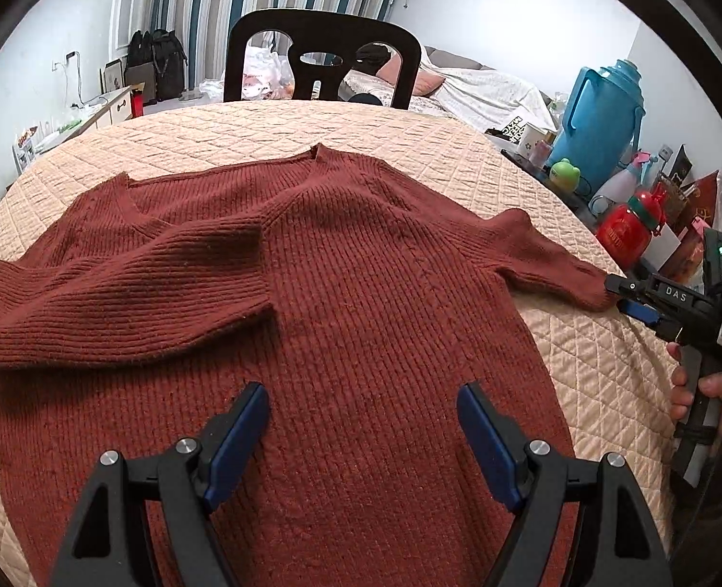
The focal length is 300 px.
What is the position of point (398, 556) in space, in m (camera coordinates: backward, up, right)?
(-0.080, -0.102, 0.015)

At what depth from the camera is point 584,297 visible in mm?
217

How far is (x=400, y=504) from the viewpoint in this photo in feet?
0.313

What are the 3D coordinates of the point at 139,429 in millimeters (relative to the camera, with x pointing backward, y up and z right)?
(-88, -56, -93)

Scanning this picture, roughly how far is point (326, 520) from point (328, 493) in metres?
0.011

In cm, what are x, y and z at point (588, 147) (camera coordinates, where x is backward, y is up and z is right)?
(-41.7, 30.7, 46.6)

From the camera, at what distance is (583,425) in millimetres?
142

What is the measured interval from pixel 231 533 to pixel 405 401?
0.094 metres

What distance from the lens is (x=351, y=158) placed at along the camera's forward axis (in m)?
0.256

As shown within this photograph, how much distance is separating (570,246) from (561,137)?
1.225 feet

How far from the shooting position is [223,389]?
0.111 meters

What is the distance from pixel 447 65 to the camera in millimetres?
1976

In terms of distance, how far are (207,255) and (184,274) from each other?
1.6 cm

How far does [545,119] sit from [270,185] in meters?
1.879

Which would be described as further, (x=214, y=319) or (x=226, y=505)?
(x=214, y=319)

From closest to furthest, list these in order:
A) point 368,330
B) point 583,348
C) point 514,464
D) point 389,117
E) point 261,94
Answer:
point 514,464
point 368,330
point 583,348
point 389,117
point 261,94

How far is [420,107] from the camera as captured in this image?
1773 mm

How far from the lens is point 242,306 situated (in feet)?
0.421

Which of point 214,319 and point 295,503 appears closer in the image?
point 295,503

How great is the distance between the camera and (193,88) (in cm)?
261.2

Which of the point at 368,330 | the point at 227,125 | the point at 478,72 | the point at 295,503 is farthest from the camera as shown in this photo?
the point at 478,72

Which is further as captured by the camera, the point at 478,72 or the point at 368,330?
the point at 478,72

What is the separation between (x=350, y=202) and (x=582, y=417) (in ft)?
0.725
